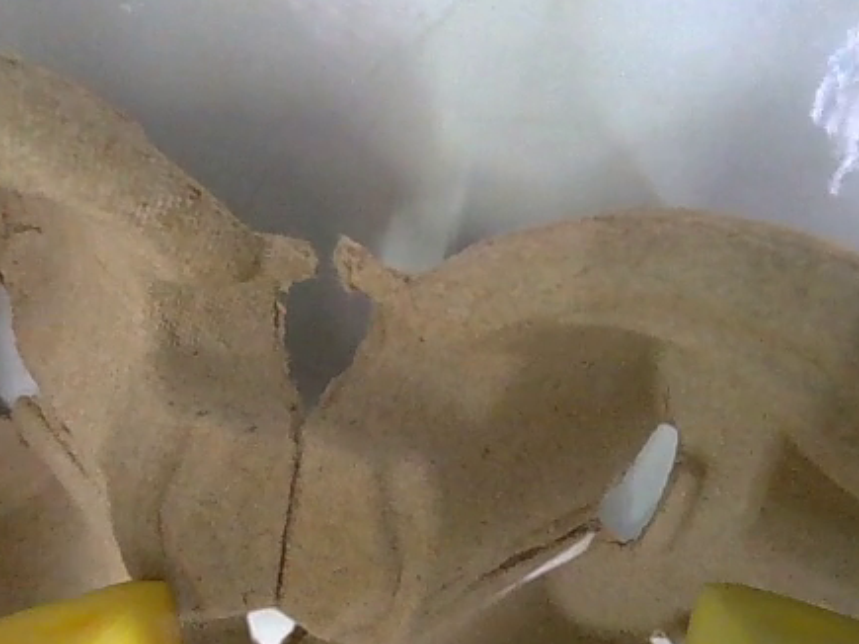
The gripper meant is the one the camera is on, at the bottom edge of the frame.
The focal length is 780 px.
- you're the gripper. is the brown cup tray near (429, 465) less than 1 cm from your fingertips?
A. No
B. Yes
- A. No
